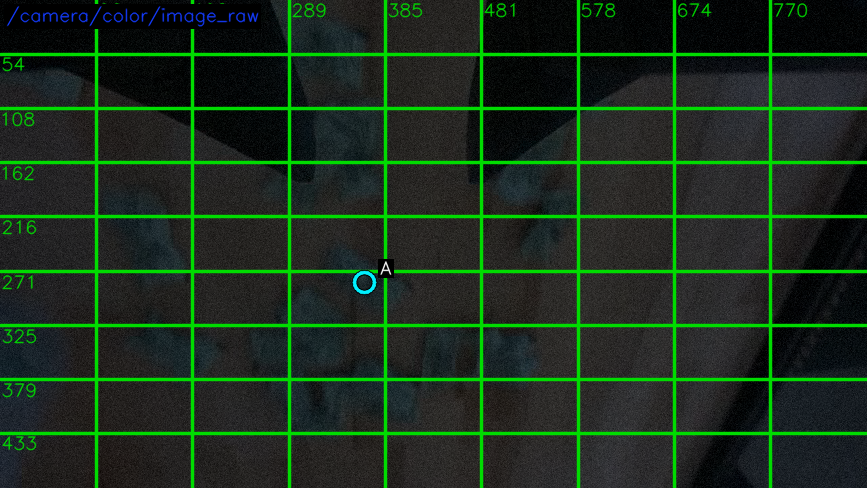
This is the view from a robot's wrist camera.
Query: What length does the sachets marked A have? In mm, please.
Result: about 53 millimeters
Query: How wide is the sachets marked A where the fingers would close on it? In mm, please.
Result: about 24 millimeters
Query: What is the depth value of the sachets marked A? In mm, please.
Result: about 269 millimeters
